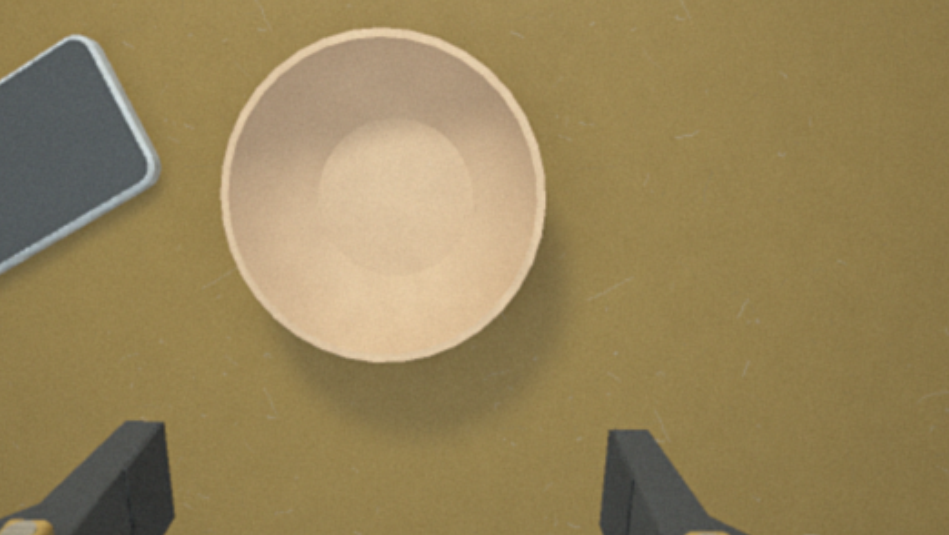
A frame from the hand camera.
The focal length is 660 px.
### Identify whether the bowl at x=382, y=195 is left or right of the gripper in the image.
Left.

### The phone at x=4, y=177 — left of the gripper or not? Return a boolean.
True

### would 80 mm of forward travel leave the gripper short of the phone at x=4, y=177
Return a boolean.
True

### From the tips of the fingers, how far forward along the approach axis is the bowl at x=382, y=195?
15.9 cm.

